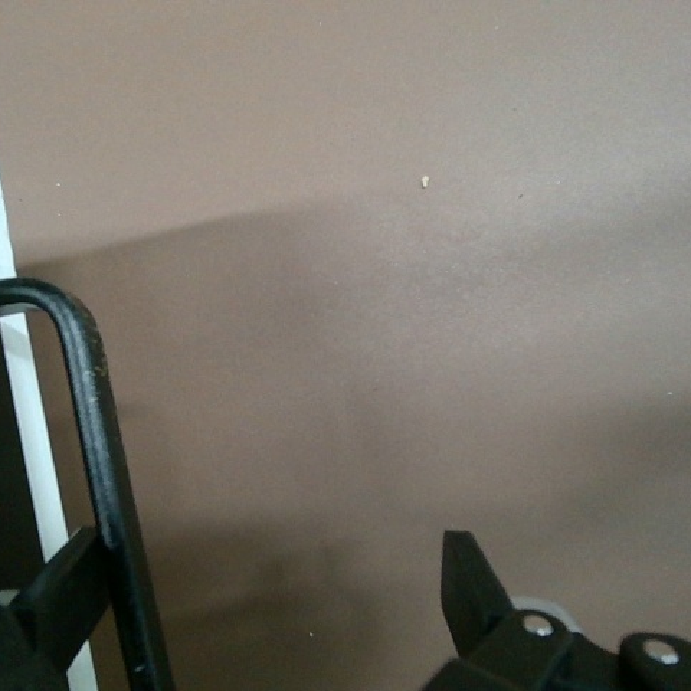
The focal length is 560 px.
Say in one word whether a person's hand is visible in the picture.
No
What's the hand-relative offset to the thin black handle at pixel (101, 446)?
left: 4.4 cm / up: 4.0 cm / back: 1.9 cm
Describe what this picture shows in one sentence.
A plain brownish surface with soft shadows and a few small specks fills most of the view, with a curved black bar and a white strip on the left and black gripper parts along the bottom.
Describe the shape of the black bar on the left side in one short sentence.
It is a long, rounded bar that bends in a smooth curve at its top.
